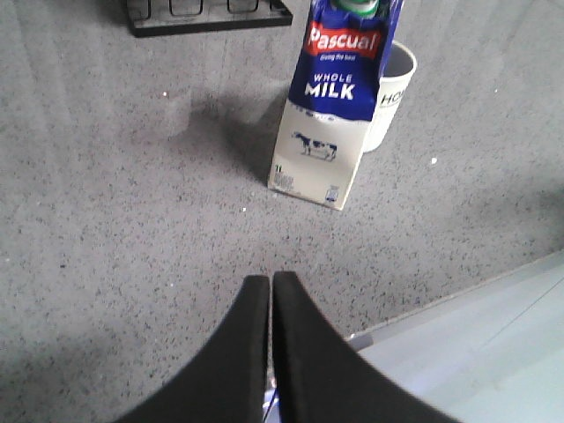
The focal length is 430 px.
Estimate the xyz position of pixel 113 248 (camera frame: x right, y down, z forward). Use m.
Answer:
(-0.136, 0.045, 0.348)

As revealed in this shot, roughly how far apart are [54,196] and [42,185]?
0.017 metres

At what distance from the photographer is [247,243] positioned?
37.3cm

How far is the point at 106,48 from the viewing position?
1.738 feet

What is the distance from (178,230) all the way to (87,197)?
8.5cm

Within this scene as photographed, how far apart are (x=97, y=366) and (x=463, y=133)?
434 millimetres

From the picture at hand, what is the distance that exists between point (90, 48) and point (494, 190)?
0.488m

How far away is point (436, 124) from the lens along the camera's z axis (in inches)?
20.00

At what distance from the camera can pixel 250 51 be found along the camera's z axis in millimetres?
574

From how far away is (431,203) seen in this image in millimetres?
427

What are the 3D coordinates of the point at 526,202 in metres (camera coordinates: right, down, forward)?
(0.245, 0.010, 0.437)

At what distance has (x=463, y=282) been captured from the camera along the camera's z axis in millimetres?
373

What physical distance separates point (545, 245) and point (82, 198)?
16.55 inches

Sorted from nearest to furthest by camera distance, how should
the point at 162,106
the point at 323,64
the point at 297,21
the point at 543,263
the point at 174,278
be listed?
the point at 323,64, the point at 174,278, the point at 543,263, the point at 162,106, the point at 297,21

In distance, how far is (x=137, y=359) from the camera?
29.5 cm

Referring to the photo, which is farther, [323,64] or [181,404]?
[323,64]

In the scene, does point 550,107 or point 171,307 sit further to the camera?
point 550,107

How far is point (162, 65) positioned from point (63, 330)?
33.5cm

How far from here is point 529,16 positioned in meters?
0.721

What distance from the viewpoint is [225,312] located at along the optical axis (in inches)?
12.83

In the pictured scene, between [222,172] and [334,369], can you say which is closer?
[334,369]

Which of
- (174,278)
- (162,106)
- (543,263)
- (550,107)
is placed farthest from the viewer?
(550,107)

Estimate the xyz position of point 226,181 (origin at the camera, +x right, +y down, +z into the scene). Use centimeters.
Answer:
(-5.5, -1.0, 41.6)
